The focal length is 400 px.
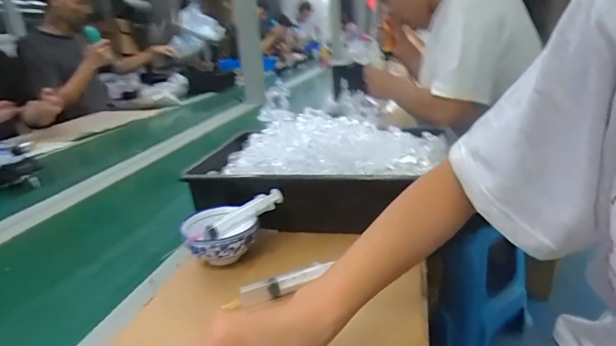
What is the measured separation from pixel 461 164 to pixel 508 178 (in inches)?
1.95

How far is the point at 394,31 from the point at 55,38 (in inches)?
78.45

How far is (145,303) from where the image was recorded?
43.8 cm

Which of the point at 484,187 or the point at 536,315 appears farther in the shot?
the point at 536,315

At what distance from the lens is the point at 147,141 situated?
1.619m

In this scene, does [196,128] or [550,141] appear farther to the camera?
[196,128]

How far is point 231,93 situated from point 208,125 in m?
0.863

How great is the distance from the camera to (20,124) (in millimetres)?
1741

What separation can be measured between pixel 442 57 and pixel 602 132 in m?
0.657

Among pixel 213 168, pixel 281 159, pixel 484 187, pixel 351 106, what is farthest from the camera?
pixel 351 106

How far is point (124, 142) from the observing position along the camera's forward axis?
4.971ft

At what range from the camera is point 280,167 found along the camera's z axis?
1.878 ft

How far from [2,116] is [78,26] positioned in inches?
46.65

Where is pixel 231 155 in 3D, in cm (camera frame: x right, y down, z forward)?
(-13.7, -3.1, 71.0)

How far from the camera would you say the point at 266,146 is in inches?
24.21

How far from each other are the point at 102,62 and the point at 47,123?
20.36 inches

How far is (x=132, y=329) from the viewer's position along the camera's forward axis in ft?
1.316

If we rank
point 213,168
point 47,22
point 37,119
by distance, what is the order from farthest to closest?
point 47,22, point 37,119, point 213,168

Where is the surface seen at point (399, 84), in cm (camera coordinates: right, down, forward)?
(30.0, -28.9, 131.1)

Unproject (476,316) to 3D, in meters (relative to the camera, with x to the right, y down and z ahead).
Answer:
(0.480, 0.409, 1.135)

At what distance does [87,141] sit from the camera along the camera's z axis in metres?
1.354

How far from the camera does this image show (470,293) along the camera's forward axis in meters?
1.139

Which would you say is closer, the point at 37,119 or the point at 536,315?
the point at 536,315
